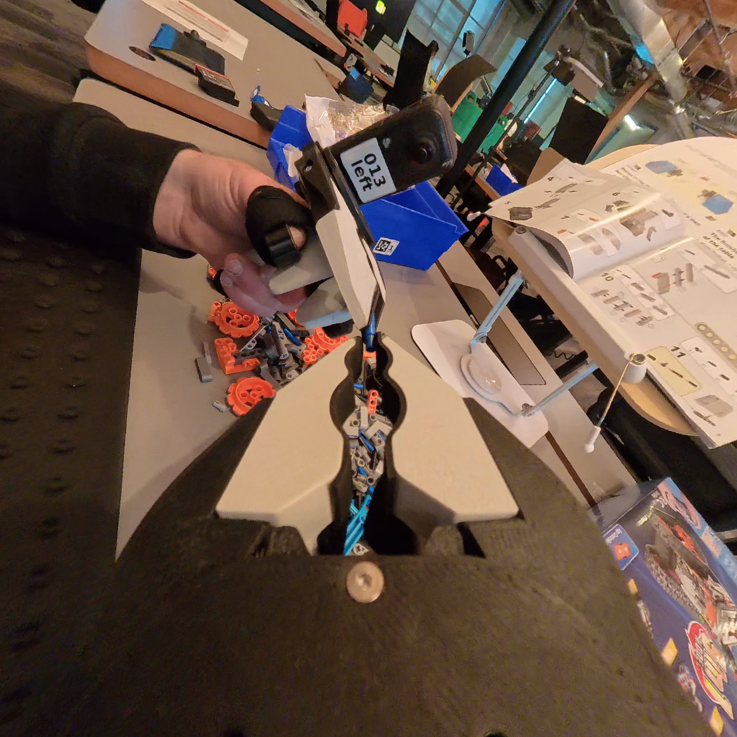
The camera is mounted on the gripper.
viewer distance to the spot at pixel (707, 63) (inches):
181
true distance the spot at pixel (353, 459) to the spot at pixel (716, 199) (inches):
19
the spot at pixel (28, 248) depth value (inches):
9
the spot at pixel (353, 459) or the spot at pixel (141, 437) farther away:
spot at pixel (353, 459)
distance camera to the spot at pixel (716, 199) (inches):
13
